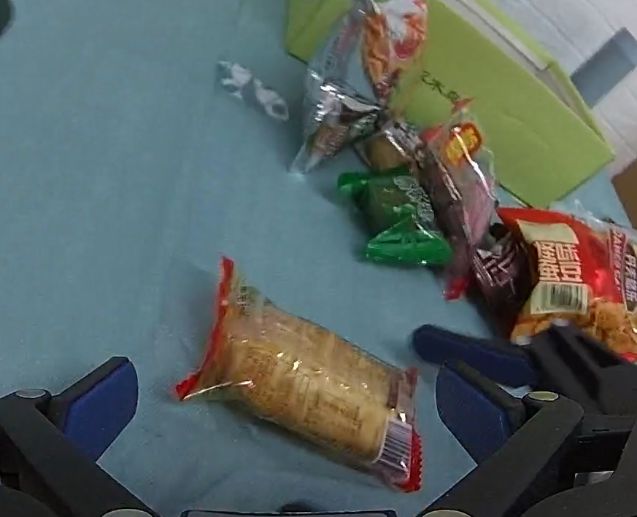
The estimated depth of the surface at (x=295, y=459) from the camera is 19 centimetres.
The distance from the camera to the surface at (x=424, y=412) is 24 centimetres.
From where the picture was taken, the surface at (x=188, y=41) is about 29 centimetres away.
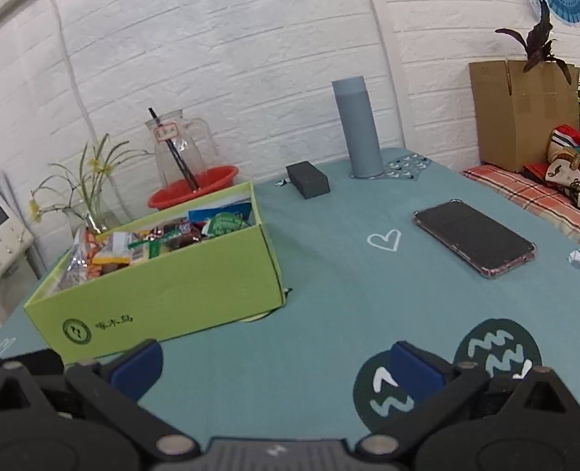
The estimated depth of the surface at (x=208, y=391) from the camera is 26 centimetres.
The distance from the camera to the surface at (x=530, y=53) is 56 centimetres.
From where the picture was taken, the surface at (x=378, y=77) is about 71 centimetres away.
